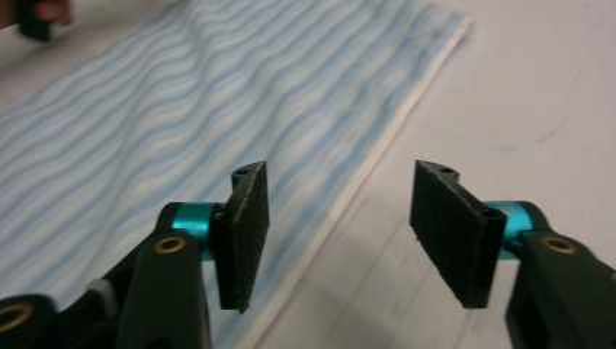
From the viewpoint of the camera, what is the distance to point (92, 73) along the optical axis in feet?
0.811

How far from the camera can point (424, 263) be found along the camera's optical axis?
0.430ft

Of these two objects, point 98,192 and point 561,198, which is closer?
point 561,198

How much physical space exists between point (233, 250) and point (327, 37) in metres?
0.204

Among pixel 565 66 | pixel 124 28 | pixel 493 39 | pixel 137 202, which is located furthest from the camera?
pixel 124 28

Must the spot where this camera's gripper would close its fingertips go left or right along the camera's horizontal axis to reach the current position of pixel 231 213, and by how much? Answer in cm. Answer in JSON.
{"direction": "left", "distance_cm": 2.7}

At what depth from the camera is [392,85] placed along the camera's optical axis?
19.6cm

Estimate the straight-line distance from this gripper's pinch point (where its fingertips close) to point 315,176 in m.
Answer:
0.051

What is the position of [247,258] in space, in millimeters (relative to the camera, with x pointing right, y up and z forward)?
(-15, -21, 78)

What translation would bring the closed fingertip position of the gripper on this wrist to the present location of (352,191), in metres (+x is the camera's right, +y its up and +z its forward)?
(0.013, 0.000, 0.043)

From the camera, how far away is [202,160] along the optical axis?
177 mm

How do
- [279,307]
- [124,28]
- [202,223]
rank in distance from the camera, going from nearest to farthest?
[202,223], [279,307], [124,28]

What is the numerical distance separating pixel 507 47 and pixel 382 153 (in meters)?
0.123

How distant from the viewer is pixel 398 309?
0.401ft

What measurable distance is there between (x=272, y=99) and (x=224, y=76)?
0.154 feet

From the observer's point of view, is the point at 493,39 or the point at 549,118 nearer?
the point at 549,118

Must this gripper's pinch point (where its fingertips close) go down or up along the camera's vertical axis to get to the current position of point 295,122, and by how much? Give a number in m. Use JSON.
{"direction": "up", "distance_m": 0.039}

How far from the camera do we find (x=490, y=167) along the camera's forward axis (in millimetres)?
154

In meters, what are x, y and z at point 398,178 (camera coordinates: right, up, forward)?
(0.046, -0.001, 0.157)

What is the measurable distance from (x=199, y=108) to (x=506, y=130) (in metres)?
0.180

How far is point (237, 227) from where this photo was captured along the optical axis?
0.072 metres

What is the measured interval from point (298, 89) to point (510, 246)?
0.517 feet

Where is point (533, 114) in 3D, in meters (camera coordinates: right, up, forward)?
(0.124, 0.033, 0.170)

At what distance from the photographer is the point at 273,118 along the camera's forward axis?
0.190 m

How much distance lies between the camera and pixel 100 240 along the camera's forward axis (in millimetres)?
154

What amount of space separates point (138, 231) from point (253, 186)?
0.098 m

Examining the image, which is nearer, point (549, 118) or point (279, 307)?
point (279, 307)
